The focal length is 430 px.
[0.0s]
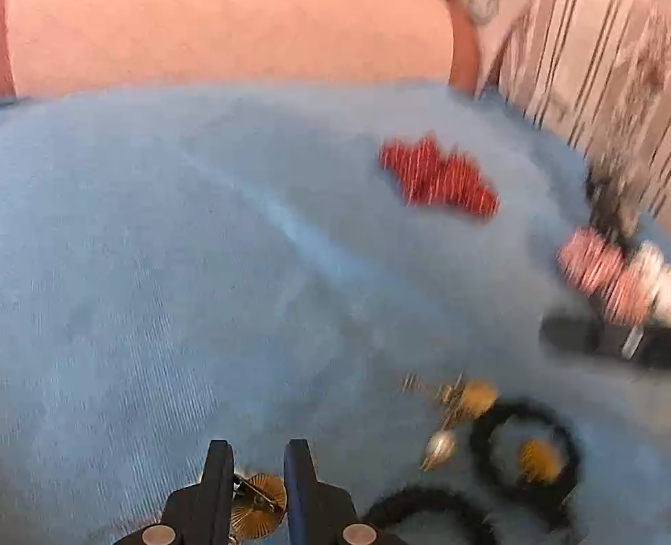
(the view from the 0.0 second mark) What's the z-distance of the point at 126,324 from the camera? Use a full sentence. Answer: Relative to the camera, the point at 126,324 sits at a depth of 0.168m.
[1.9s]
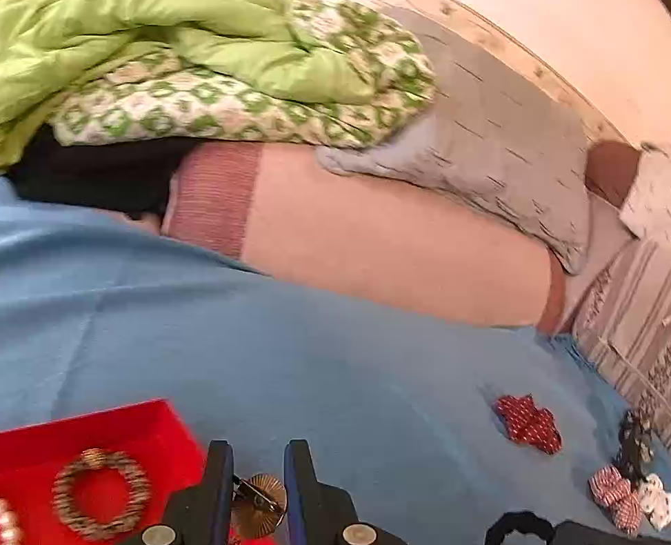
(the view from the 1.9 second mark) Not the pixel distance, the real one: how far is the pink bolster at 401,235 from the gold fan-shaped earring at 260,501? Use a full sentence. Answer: A string stretched from the pink bolster at 401,235 to the gold fan-shaped earring at 260,501 would measure 0.581m.
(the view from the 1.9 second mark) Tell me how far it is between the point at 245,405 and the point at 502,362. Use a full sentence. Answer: The point at 245,405 and the point at 502,362 sit about 0.459m from each other.
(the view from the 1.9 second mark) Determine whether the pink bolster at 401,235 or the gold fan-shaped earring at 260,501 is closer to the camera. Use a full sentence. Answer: Between the pink bolster at 401,235 and the gold fan-shaped earring at 260,501, the one more in the foreground is the gold fan-shaped earring.
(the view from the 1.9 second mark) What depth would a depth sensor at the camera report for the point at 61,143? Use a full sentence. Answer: Along the camera's viewing axis, the point at 61,143 is 0.469m out.
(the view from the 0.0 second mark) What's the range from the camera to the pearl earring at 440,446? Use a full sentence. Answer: The pearl earring at 440,446 lies at roughly 0.164m from the camera.
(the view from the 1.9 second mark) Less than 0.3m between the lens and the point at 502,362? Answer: nope
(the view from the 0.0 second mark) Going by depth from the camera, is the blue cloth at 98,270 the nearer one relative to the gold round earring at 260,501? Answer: nope
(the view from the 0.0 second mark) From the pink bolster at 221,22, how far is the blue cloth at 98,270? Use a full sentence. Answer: A straight line from the pink bolster at 221,22 to the blue cloth at 98,270 would be 0.385m long.
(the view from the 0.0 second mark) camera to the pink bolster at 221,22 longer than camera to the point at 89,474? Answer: yep
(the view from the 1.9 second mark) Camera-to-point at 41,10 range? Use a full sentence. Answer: The camera sees the point at 41,10 at a depth of 0.391m.
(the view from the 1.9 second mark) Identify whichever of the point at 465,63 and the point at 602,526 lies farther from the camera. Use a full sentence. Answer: From the camera's viewpoint, the farther of the point at 465,63 and the point at 602,526 is the point at 465,63.
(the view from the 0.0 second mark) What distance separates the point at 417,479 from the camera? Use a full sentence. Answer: The image puts the point at 417,479 at a depth of 0.155m.
